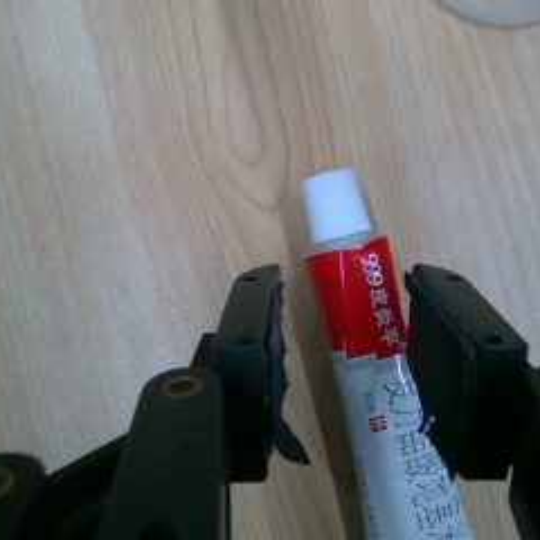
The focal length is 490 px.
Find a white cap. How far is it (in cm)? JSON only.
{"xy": [336, 214], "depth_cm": 11.7}
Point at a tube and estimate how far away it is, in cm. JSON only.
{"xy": [412, 509], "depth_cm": 11.1}
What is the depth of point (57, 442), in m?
0.129
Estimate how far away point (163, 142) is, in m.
0.131
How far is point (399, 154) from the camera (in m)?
0.134
